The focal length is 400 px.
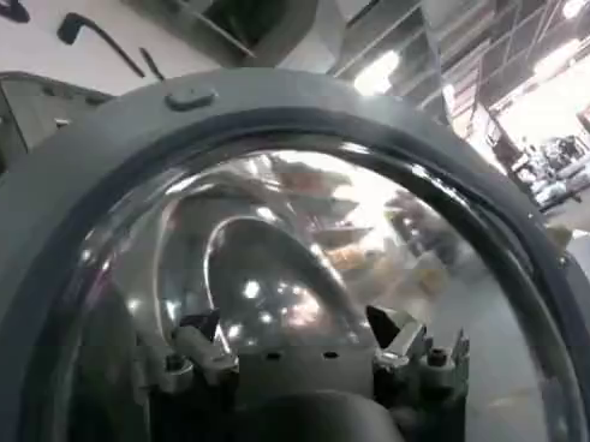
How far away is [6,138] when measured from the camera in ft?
1.37

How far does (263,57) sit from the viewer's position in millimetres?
5760

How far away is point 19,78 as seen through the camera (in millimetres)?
460

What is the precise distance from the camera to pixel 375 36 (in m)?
6.62

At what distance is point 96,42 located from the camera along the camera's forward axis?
2428 mm

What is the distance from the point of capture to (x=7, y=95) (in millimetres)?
436

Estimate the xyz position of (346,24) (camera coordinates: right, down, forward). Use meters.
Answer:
(0.846, -3.253, 6.624)

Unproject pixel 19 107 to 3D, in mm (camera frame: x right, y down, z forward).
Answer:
(-314, -130, 438)

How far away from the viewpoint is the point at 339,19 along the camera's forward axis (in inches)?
244.47

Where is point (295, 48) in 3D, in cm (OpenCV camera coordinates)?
(-0.8, -244.2, 564.0)

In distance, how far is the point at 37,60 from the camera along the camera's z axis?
6.005 ft

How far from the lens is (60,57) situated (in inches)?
79.43
